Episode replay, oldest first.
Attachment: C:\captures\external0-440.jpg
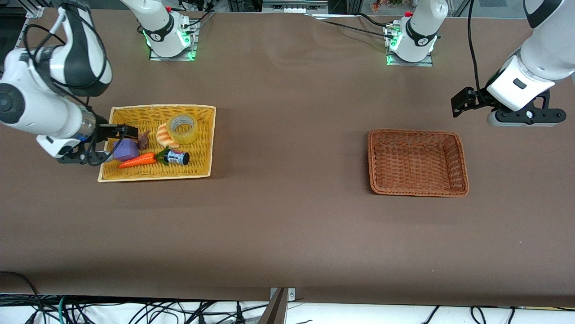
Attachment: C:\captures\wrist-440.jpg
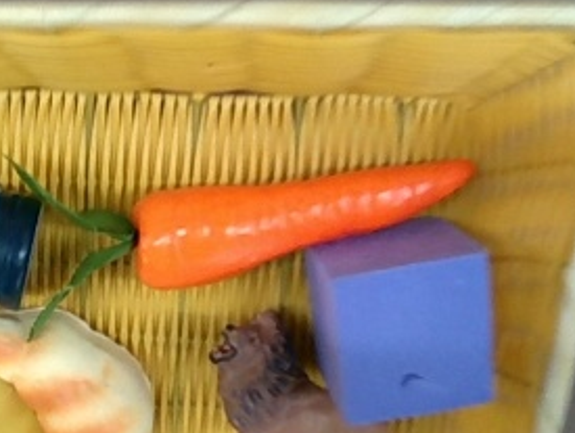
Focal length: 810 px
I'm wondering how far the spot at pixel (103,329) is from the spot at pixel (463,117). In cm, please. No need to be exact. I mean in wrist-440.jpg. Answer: about 18 cm
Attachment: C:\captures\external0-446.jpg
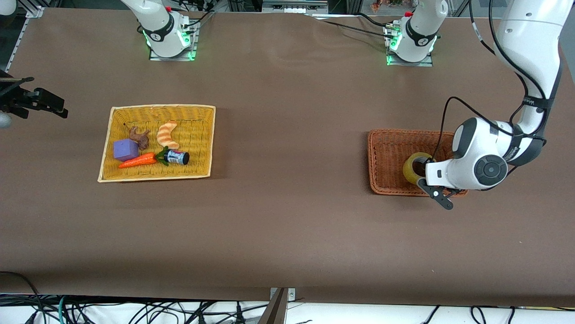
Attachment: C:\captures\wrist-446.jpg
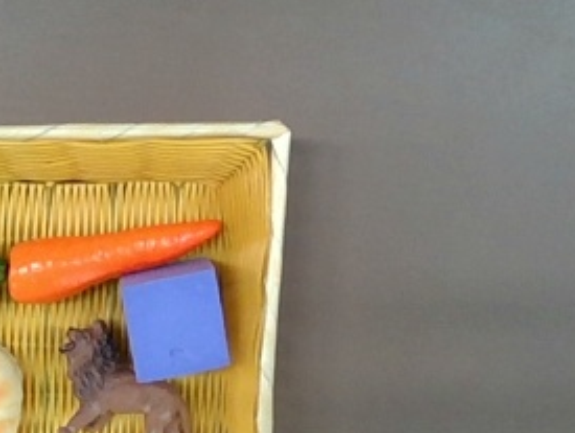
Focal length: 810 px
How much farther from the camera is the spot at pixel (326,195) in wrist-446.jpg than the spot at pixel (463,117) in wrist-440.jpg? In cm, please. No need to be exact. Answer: 20 cm
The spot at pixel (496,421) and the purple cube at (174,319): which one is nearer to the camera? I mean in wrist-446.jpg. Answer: the purple cube at (174,319)
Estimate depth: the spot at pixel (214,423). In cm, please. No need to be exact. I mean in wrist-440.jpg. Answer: about 38 cm
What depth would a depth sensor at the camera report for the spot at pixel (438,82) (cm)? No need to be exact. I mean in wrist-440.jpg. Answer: about 33 cm
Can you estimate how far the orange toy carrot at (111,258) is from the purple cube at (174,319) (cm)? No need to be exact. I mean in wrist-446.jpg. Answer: about 6 cm
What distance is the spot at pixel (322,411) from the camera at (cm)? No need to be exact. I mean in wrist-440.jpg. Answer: about 36 cm
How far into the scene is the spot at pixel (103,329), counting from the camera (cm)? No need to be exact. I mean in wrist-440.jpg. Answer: about 36 cm
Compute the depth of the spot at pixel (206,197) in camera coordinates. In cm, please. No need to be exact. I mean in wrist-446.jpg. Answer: about 54 cm
